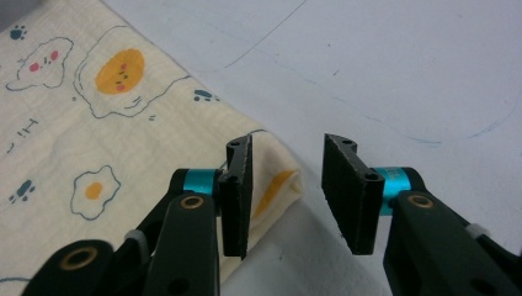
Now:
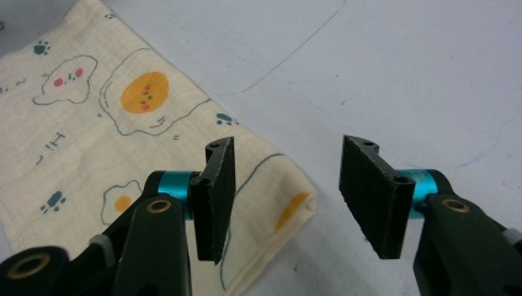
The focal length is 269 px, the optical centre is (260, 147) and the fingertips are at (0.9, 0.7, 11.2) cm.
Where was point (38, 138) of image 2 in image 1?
[11, 126]
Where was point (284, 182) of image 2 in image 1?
[266, 160]
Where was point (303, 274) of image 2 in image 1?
[289, 263]
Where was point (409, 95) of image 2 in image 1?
[410, 61]
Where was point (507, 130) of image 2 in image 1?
out of view
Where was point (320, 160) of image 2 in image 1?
[308, 135]
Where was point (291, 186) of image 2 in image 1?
[273, 164]
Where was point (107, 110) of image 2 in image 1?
[82, 93]
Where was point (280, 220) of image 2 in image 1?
[261, 202]
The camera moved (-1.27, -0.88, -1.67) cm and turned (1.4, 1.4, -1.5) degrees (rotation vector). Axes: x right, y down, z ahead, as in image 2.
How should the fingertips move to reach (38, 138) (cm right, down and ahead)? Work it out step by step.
In image 1: (11, 126)
Lens distortion: small
Corrected for the turn = (11, 126) rotated by (-1.4, -1.4, 1.5) degrees = (0, 125)
Parallax in x = 0 - 38 = -38 px
Pixels from centre = 0 - 260 = -260 px
Depth = (focal length * move right - pixels from centre * move ahead) / parallax = (269 * (-1.27) - (-260) * (-1.67)) / (-38) = (-341.63 - 434.2) / (-38) = -775.83 / (-38) = 20.4 cm
Right of the camera: about -17.0 cm
Down from the camera: about -0.7 cm
Offset = (right, down, depth) - fingertips = (-17.0, -0.7, 20.4) - (0.9, 0.7, 11.2) = (-17.9, -1.4, 9.2) cm
If I closed now, would that point be between the fingertips? no
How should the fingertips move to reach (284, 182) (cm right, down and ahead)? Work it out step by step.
In image 1: (266, 160)
Lens distortion: small
Corrected for the turn = (266, 160) rotated by (-1.4, -1.4, 1.5) degrees = (259, 167)
Parallax in x = 259 - 284 = -25 px
Pixels from centre = 259 - 260 = -1 px
Depth = (focal length * move right - pixels from centre * move ahead) / parallax = (269 * (-1.27) - (-1) * (-1.67)) / (-25) = (-341.63 - 1.67) / (-25) = -343.3 / (-25) = 13.7 cm
Right of the camera = (x - centre x) * depth / focal length = (284 - 260) * 13.7 / 269 = 1.2 cm
Down from the camera = (y - centre y) * depth / focal length = (182 - 147) * 13.7 / 269 = 1.8 cm
Offset = (right, down, depth) - fingertips = (1.2, 1.8, 13.7) - (0.9, 0.7, 11.2) = (0.3, 1.1, 2.5) cm
If I closed now, would that point be between the fingertips? no
